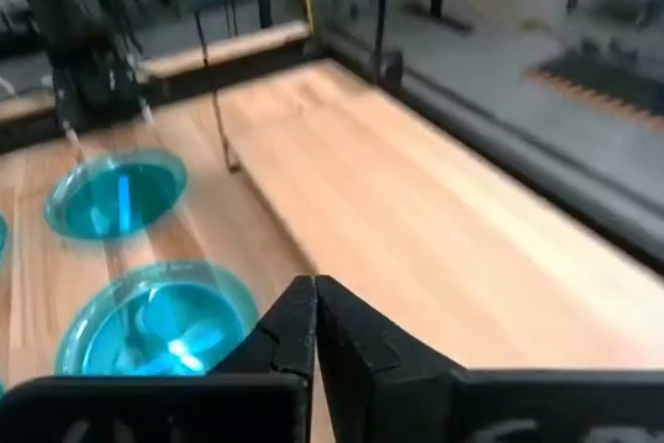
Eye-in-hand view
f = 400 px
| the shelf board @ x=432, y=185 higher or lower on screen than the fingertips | higher |
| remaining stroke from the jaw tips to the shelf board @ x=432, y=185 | 0.26m |
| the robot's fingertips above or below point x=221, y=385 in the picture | above |
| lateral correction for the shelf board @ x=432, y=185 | right |
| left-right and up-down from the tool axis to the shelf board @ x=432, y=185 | right by 0.13m, then down by 0.04m |
